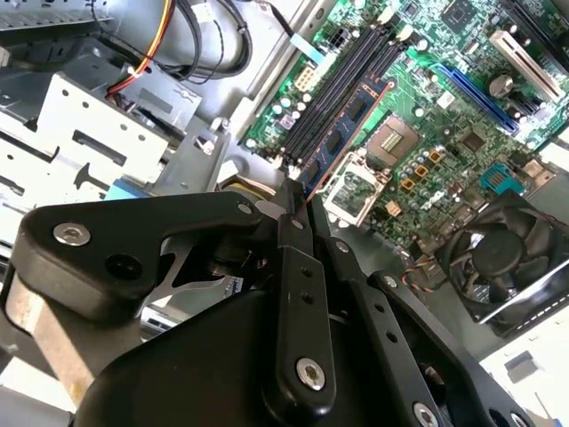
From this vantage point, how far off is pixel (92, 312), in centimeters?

6.7 centimeters

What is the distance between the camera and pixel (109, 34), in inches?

11.0 inches

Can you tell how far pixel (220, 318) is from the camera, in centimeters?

7.4 centimeters

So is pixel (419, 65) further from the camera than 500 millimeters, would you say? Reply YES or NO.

NO

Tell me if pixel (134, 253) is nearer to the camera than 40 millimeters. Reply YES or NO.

NO

